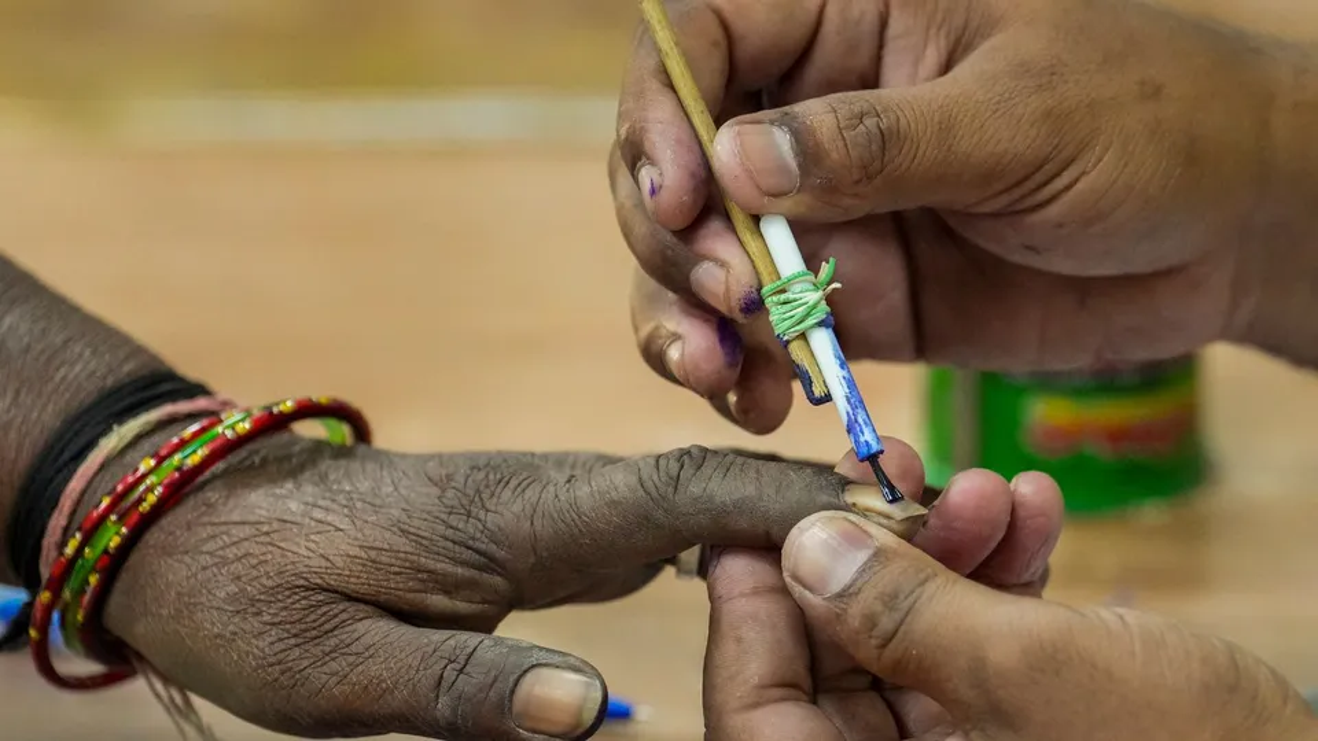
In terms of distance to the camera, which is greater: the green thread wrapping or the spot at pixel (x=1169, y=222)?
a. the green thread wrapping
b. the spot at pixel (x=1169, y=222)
b. the spot at pixel (x=1169, y=222)

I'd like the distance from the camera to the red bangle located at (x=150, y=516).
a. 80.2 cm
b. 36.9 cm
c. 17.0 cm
b. 36.9 cm

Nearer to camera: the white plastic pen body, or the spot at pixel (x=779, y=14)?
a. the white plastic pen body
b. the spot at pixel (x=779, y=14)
a. the white plastic pen body

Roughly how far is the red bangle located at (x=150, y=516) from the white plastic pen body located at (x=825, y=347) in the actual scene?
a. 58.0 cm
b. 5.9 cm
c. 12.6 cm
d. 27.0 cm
c. 12.6 cm

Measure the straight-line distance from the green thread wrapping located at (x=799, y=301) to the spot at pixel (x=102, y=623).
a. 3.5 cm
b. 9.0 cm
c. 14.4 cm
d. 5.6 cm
c. 14.4 cm

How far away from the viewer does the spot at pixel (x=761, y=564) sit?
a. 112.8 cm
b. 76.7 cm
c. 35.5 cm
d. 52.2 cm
c. 35.5 cm

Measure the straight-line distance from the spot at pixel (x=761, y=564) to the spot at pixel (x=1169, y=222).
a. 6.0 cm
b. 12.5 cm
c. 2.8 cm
b. 12.5 cm

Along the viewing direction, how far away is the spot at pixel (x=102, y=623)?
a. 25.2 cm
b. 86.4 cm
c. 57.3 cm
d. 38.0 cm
d. 38.0 cm

